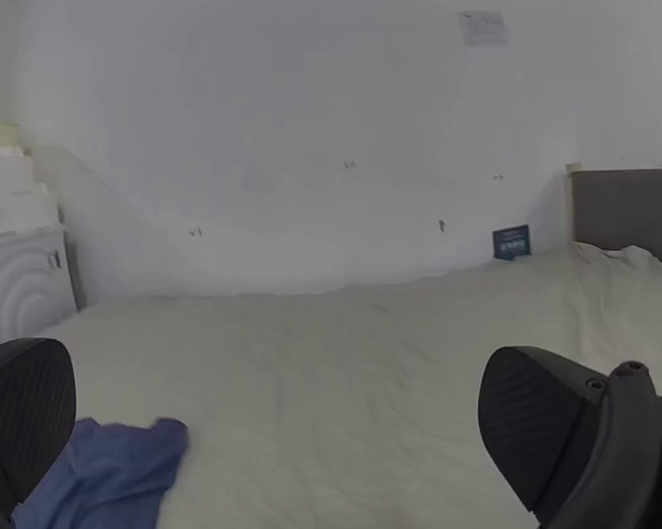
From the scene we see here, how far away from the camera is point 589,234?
3.964ft

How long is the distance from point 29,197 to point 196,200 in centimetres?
71.7

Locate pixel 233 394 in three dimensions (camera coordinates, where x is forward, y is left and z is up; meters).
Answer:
(0.705, 0.187, -0.272)

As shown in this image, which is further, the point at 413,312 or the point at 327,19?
the point at 327,19

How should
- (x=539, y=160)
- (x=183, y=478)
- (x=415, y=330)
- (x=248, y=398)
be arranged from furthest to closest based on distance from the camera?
1. (x=539, y=160)
2. (x=415, y=330)
3. (x=248, y=398)
4. (x=183, y=478)

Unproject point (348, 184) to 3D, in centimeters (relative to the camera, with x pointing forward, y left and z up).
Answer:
(137.4, -6.9, 30.5)

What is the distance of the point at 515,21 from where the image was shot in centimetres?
122.2

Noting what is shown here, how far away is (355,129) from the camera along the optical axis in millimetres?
1327

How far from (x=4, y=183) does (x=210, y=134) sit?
857 mm

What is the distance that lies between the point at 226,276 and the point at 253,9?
44.23 inches

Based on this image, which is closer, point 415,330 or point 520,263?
point 415,330

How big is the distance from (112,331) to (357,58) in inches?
52.44

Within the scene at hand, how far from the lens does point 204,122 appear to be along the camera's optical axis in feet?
4.295

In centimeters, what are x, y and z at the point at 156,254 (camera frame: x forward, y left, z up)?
(142.8, 73.0, 2.0)

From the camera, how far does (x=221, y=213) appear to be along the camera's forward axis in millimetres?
1392

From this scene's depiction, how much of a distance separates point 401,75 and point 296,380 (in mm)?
1163

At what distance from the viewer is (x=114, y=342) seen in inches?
36.79

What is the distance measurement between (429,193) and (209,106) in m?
0.948

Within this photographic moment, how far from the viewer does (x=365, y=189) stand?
4.523 ft

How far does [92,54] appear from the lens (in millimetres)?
1215

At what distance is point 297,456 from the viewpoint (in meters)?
0.531

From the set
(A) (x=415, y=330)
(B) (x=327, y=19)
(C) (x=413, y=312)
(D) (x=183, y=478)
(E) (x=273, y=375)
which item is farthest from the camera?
(B) (x=327, y=19)

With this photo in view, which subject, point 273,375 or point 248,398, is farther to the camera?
point 273,375
